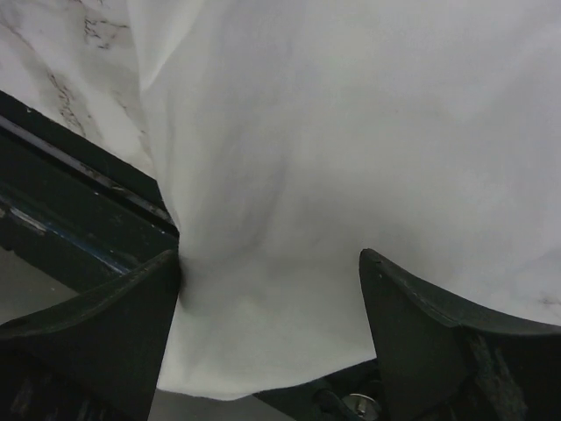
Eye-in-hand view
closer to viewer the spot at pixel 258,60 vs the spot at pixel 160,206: The spot at pixel 258,60
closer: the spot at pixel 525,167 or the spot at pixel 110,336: The spot at pixel 110,336
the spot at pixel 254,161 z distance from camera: 16.0 cm
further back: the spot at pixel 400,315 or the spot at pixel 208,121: The spot at pixel 208,121
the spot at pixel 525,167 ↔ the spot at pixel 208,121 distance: 14.2 cm
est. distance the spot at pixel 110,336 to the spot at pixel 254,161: 9.5 cm
